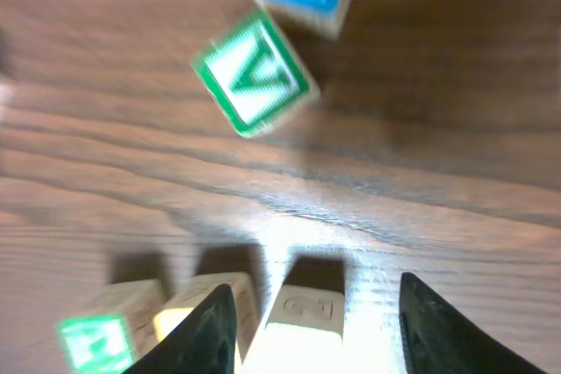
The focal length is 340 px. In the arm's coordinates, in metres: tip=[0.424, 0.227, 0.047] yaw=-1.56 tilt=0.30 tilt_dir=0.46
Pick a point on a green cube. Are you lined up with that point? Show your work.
Green cube: at (254, 74)
Where the gripper would land: (324, 244)
Gap right in the image ≈ -0.021 m
Gap up in the image ≈ 0.067 m
Image right, in the arm's axes = (cos(yaw), sin(yaw)) = (cos(-1.56), sin(-1.56)) = (0.011, -1.000)
Image up, in the arm's axes = (-sin(yaw), cos(yaw)) = (1.000, 0.011)
Move = gap right × image right + gap up × image up = -0.021 × (0.011, -1.000) + 0.067 × (1.000, 0.011) = (0.067, 0.022) m
Target = tip + move = (0.424, 0.227) + (0.067, 0.022) = (0.491, 0.249) m
Distance to move = √(0.067² + 0.022²) = 0.071 m
Lined up (within 0.02 m)? 0.071 ≥ 0.02, so no
